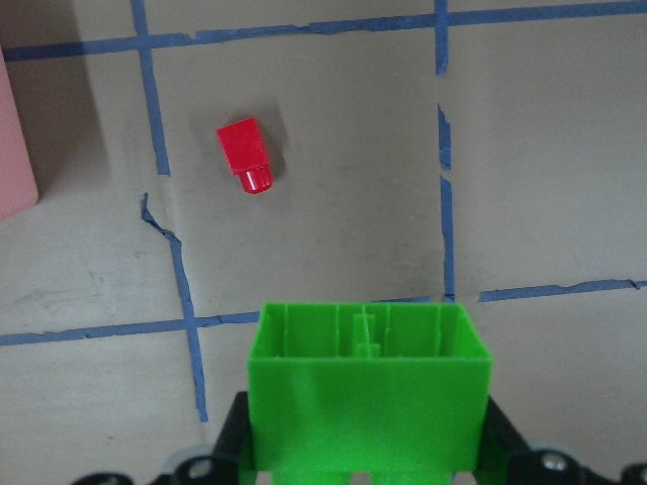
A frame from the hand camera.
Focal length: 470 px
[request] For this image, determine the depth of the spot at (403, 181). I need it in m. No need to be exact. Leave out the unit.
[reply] 0.40
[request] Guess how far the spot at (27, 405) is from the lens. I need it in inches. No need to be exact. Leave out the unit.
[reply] 17
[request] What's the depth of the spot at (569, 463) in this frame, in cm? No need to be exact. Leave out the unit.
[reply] 11
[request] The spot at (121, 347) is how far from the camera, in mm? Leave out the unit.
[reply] 428
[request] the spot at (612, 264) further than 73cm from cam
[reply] Nope
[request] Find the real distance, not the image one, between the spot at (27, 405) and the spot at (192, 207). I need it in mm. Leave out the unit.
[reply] 250
